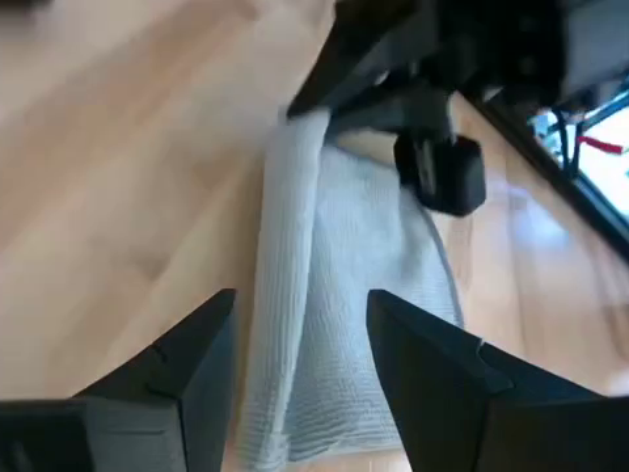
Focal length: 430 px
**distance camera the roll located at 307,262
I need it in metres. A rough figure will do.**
0.16 metres

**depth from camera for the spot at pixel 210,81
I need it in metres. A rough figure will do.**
0.22 metres

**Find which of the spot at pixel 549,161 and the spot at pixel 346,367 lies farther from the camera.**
The spot at pixel 549,161

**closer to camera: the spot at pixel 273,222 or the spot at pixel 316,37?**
The spot at pixel 273,222

